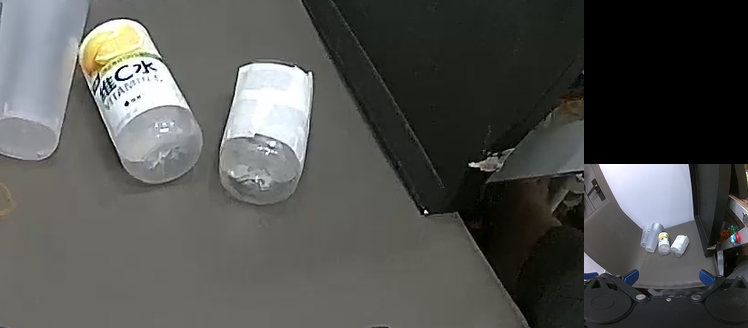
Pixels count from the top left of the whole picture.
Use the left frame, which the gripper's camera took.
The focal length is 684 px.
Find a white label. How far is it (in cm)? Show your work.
Location: (267, 129)
Opposite edges: (233, 101), (310, 119)
Apparent size = sqrt((310 - 233)^2 + (119 - 101)^2) = 79 px
Physical size: about 5.6 cm
Depth = focal length * physical size / apparent size = 684 * 5.6 / 79 = 48.5 cm
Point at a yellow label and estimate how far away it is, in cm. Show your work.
Location: (139, 98)
Opposite edges: (91, 91), (161, 58)
Apparent size = sqrt((161 - 91)^2 + (91 - 58)^2) = 77 px
Physical size: about 5.7 cm
Depth = focal length * physical size / apparent size = 684 * 5.7 / 77 = 50.6 cm
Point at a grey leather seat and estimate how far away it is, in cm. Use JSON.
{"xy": [162, 280], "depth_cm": 44.7}
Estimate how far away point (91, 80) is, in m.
0.519
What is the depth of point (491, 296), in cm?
48.0
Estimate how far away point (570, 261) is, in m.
0.576
